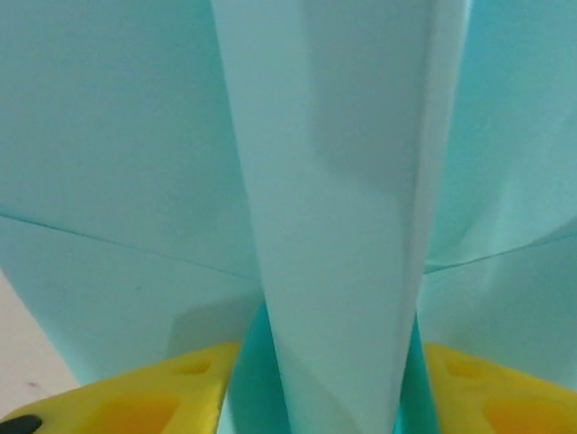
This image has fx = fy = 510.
Tell me which of the point at <422, 332> and the point at <171, 430> sits nearer to the lens.
The point at <171, 430>.
Give me the range from the camera to the point at <282, 357>. Report lengths in centimetres. Spell it out.
Eight centimetres.
I'd like the distance from the camera to the point at <61, 404>. Report lengths in centimetres. Spell it out.
Seven centimetres.
Can you tell how far the point at <138, 60> is from the camera in centimetres? Spell it out.
Eight centimetres.
